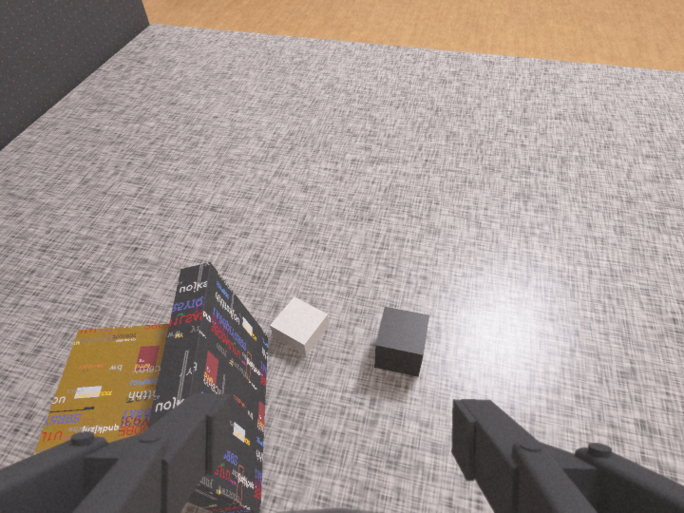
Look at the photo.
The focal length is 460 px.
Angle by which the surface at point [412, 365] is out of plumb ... 0 deg
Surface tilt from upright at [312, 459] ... 90 deg
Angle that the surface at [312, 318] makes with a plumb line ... 90 deg
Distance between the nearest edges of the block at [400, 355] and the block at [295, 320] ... 0.051 m
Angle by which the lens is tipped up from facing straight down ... 41 deg
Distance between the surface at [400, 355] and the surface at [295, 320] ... 0.101 m
